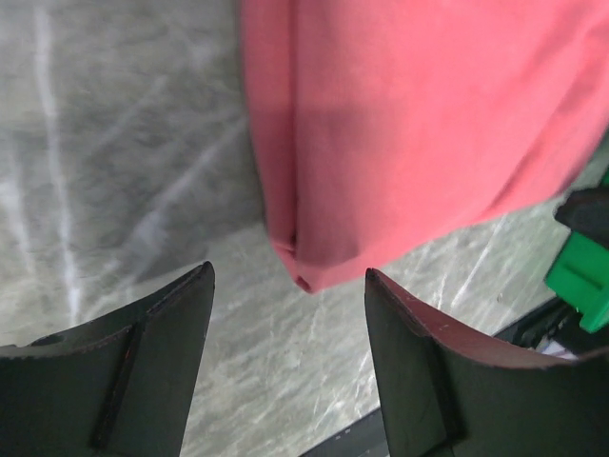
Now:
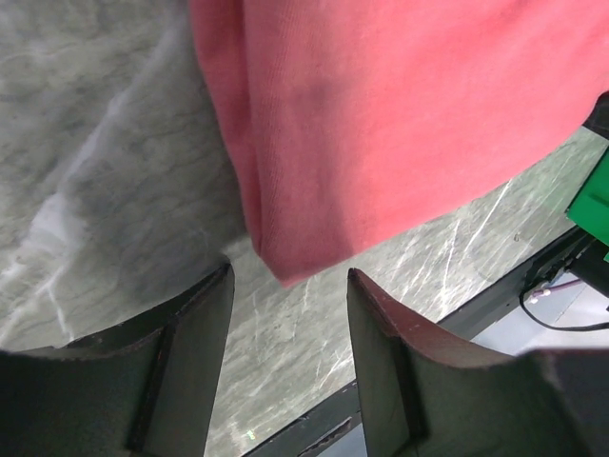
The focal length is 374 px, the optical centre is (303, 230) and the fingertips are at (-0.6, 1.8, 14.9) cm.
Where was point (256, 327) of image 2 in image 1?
[269, 348]
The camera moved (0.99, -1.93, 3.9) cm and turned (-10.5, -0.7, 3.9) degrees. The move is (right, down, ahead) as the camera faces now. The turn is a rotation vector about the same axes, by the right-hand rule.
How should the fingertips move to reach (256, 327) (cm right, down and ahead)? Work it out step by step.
In image 1: (269, 348)
Lens distortion: small
With the camera's turn undone = (269, 348) rotated by (10.5, 0.7, -3.9) degrees = (280, 278)
Parallax in y = 278 - 327 = -49 px
Pixels from centre = 278 - 230 = 48 px
Depth = (focal length * move down - pixels from centre * move ahead) / parallax = (374 * (-1.93) - 48 * 3.9) / (-49) = (-721.82 - 187.2) / (-49) = -909.02 / (-49) = 18.6 cm
Right of the camera = (x - centre x) * depth / focal length = (256 - 303) * 18.6 / 374 = -2.3 cm
Down from the camera = (y - centre y) * depth / focal length = (327 - 230) * 18.6 / 374 = 4.8 cm
From the fingertips = (right, down, depth) - fingertips = (-2.3, 4.8, 18.6) - (-0.6, 1.8, 14.9) = (-1.7, 3.0, 3.7) cm
Would the fingertips close on that exact spot? no
